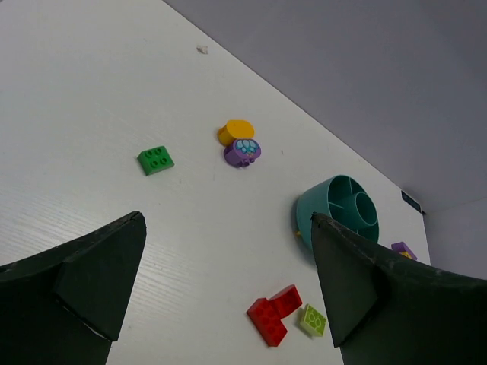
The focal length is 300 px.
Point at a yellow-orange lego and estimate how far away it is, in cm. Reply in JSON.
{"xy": [237, 128], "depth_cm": 53.5}
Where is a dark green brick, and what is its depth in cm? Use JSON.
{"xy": [154, 160], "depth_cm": 43.0}
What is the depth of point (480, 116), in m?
0.671
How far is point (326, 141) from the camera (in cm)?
75.8
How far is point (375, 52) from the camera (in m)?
0.602
